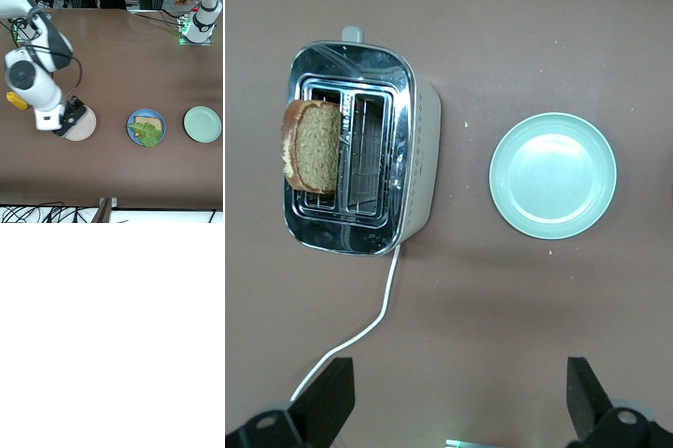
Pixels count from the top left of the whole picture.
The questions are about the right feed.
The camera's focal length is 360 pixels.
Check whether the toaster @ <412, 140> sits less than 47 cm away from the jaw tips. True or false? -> true
